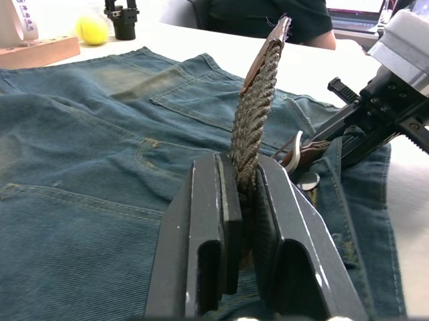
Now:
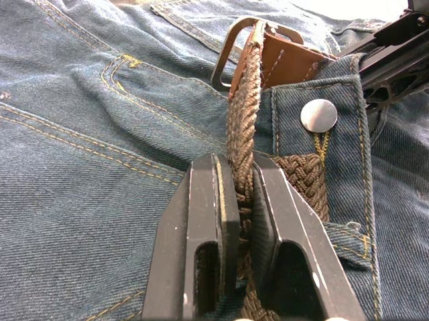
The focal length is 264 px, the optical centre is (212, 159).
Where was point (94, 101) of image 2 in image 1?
[131, 177]
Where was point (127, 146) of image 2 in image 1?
[162, 209]
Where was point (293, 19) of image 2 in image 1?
hidden
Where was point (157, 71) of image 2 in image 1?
[175, 146]
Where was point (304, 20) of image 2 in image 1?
hidden
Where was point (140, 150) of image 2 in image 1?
hidden
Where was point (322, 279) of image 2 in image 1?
on the gripper
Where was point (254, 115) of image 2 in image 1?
moved
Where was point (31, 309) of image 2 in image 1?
out of view
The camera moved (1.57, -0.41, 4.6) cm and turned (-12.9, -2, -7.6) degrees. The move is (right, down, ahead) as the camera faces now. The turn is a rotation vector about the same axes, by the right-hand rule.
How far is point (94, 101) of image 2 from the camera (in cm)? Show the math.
Match in image 1: (131, 177)
Lens distortion: small
Without the rotation = (131, 177) rotated by (12.9, 2, 7.6) degrees = (142, 107)
Parallax in x = 142 − 94 = 48 px
Pixels from centre = 142 − 212 = -70 px
Depth = (focal length × move right − pixels from centre × move ahead) ÷ parallax = (264 × 1.57 − (-70) × 4.6) ÷ 48 = (414.48 − (-322)) ÷ 48 = 736.48 ÷ 48 = 15.3 cm
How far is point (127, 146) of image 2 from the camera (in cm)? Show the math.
Match in image 1: (162, 209)
Lens distortion: small
Without the rotation = (162, 209) rotated by (12.9, 2, 7.6) degrees = (170, 143)
Parallax in x = 170 − 127 = 43 px
Pixels from centre = 170 − 212 = -42 px
Depth = (focal length × move right − pixels from centre × move ahead) ÷ parallax = (264 × 1.57 − (-42) × 4.6) ÷ 43 = (414.48 − (-193.2)) ÷ 43 = 607.68 ÷ 43 = 14.1 cm
